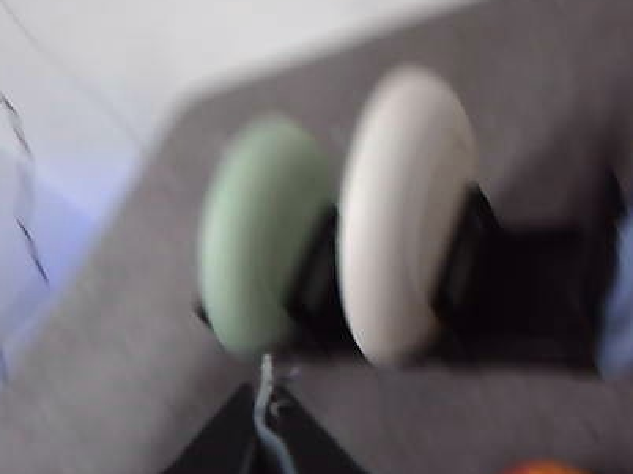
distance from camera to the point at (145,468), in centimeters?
approximately 65.3 centimeters
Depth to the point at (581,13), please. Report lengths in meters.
approximately 0.696 meters
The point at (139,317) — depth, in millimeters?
approximately 828 millimeters
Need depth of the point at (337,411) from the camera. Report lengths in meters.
approximately 0.562 meters
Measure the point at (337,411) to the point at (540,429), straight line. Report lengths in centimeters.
approximately 16.3 centimeters
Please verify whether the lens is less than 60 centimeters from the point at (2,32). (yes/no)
no
